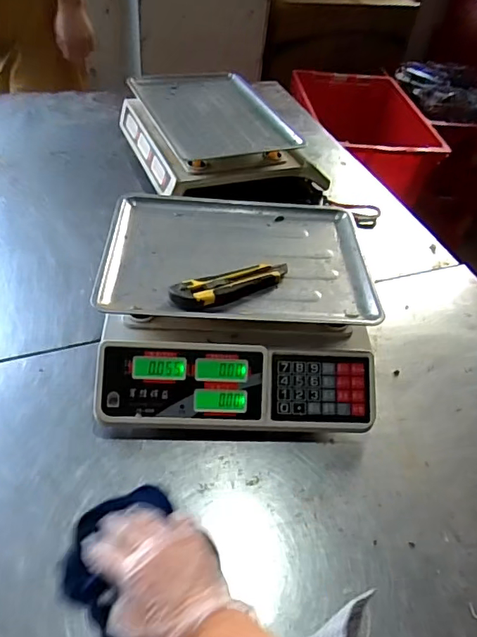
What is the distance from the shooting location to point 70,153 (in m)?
0.98

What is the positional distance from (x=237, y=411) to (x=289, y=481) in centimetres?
9.7

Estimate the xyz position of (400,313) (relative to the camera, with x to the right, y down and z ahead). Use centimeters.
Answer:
(25.1, -0.8, 74.2)

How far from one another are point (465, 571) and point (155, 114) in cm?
84.6

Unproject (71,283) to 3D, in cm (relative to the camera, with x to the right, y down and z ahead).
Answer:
(-25.3, -5.3, 72.6)

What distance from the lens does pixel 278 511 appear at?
51.0 cm

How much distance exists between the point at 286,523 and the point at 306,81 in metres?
1.91

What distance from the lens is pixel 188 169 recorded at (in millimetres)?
824

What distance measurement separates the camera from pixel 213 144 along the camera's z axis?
0.85 m

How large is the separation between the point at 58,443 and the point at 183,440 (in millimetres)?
141

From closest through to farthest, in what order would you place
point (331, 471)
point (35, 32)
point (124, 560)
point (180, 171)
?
point (124, 560)
point (331, 471)
point (180, 171)
point (35, 32)

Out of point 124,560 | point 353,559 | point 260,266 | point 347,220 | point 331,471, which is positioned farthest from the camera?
point 347,220

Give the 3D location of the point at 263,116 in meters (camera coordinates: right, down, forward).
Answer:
(0.048, -0.387, 0.921)

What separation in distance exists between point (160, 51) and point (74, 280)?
1.47 metres

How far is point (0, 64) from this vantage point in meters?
1.37

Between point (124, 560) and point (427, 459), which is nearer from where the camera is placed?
point (124, 560)

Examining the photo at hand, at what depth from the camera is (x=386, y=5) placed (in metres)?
2.13

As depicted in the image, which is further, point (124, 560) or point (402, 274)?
point (402, 274)

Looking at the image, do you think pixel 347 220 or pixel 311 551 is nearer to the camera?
pixel 311 551

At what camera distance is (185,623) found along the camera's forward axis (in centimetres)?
36.2

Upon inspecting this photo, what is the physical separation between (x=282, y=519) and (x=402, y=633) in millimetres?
145

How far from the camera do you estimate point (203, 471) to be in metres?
0.54

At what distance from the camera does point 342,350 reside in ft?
1.88
